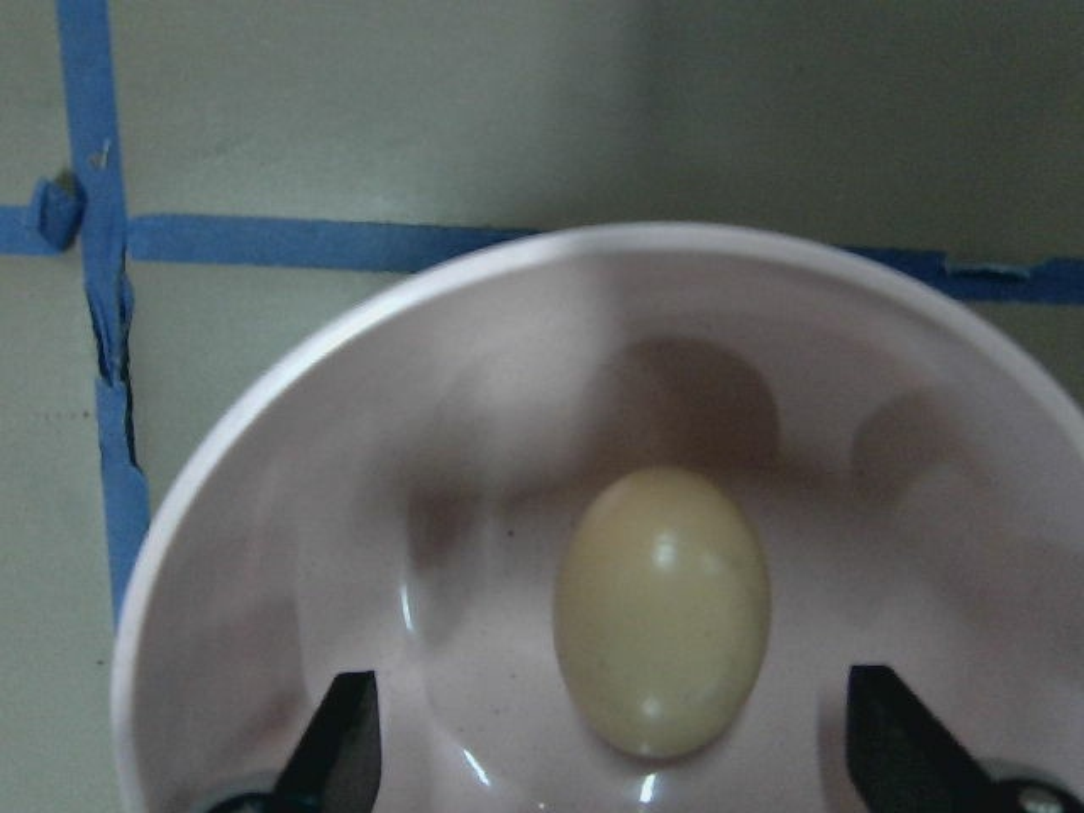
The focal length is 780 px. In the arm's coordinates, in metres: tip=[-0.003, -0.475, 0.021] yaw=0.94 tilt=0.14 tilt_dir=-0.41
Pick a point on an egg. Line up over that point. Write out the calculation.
Egg: pixel (661, 610)
Spot straight below the gripper: (607, 690)
Offset right in the picture ≈ 0.009 m
Offset up in the picture ≈ 0.024 m
Picture right, in the arm's axes = (cos(yaw), sin(yaw)) = (cos(0.94), sin(0.94)) = (0.590, 0.808)
Picture up, in the arm's axes = (-sin(yaw), cos(yaw)) = (-0.808, 0.590)
Move = offset right * picture right + offset up * picture up = 0.009 * (0.590, 0.808) + 0.024 * (-0.808, 0.590) = (-0.014, 0.021) m
Goal = tip + move = (-0.003, -0.475) + (-0.014, 0.021) = (-0.017, -0.454) m
Distance to move = sqrt((-0.014)^2 + 0.021^2) = 0.025 m
Already lined up (within 0.02 m)? 0.025 >= 0.02, so no
